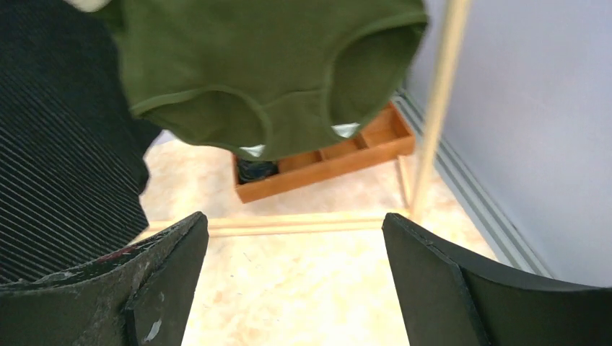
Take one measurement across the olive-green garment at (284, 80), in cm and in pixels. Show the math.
True span ≈ 25.0 cm
Opposite edges: (123, 80), (400, 80)
Span in the image = 400 − 123 = 277 px
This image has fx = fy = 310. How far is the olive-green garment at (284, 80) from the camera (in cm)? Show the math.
Depth = focal length × true span / span in the image = 310 × 25.0 / 277 = 28.0 cm
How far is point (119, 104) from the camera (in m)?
0.35
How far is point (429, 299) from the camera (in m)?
0.10
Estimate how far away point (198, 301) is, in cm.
49.7
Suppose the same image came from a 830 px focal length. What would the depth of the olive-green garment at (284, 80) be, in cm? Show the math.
Depth = focal length × true span / span in the image = 830 × 25.0 / 277 = 74.9 cm
